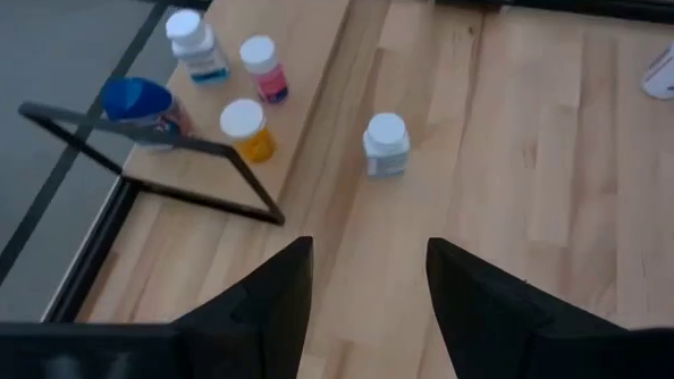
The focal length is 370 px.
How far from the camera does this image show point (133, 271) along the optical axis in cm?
43.9

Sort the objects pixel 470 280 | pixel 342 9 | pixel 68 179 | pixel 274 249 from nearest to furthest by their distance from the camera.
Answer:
pixel 470 280, pixel 274 249, pixel 342 9, pixel 68 179

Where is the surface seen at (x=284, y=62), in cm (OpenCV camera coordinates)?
(-6.9, -16.5, 48.3)

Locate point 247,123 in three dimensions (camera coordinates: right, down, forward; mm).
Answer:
(-89, -66, 371)

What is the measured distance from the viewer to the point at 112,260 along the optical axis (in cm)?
44.7

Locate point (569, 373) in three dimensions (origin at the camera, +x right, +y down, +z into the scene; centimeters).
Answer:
(3.3, 2.6, 5.1)

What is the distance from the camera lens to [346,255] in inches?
16.59

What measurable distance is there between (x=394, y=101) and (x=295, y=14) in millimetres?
186

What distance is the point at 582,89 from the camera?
47.7 centimetres

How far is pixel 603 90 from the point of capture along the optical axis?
0.473 meters

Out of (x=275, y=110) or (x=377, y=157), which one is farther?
(x=275, y=110)

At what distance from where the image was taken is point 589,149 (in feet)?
1.455

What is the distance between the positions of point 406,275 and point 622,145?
31.2 cm

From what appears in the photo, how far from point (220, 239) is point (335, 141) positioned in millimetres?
189

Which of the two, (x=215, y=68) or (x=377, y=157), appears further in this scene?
(x=215, y=68)

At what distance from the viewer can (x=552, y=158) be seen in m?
0.443

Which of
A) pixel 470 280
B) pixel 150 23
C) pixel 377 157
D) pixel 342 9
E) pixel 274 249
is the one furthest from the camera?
pixel 150 23

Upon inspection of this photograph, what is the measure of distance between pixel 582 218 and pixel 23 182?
1.932 meters

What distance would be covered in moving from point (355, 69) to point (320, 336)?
0.356 metres

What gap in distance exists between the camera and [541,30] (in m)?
0.521

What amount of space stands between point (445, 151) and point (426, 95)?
0.287 feet

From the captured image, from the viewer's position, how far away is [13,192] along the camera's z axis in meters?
1.510

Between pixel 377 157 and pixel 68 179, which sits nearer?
pixel 377 157
